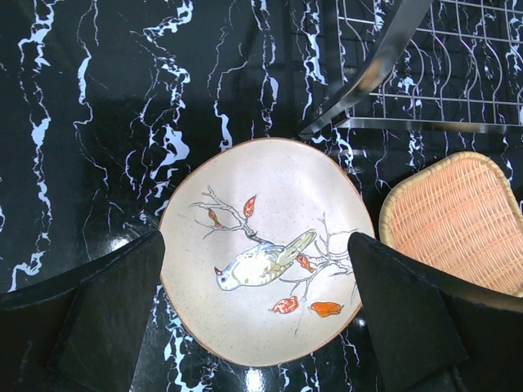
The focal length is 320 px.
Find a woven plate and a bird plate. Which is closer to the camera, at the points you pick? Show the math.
Woven plate: at (451, 216), depth ~ 39.8 cm
Bird plate: at (257, 226), depth ~ 29.8 cm
Compare the depths: 29.8 < 39.8
Answer: bird plate
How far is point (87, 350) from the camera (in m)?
0.082
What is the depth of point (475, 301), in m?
0.068
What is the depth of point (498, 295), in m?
0.077
